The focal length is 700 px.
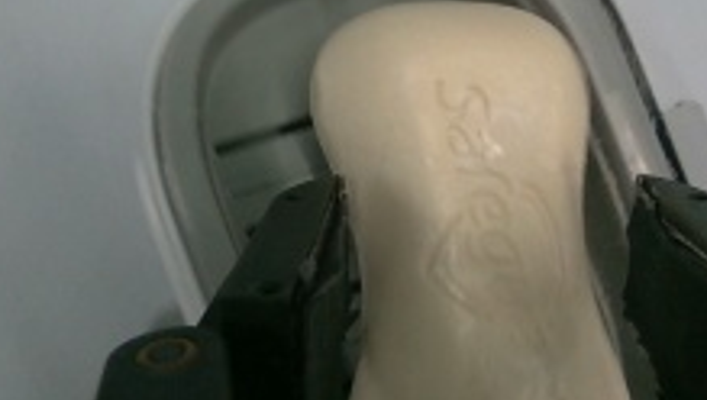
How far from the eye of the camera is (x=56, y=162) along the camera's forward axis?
165 mm

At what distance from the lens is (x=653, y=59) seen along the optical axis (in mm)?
174

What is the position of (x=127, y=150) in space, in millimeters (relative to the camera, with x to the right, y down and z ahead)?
(-51, -11, 166)

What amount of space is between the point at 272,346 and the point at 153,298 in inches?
3.83

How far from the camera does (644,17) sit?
0.175 metres

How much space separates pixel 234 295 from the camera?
0.074 m

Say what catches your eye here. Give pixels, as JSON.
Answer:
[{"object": "white soap dish", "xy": [172, 130]}]

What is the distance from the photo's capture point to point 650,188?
0.092 metres

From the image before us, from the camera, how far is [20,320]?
163mm

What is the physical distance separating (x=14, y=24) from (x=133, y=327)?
0.074 meters

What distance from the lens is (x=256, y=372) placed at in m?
0.075

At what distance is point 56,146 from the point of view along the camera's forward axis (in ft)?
0.543

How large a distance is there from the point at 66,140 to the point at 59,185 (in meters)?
0.010

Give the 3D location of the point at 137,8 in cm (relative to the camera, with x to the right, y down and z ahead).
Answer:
(-5.0, -4.5, 16.9)
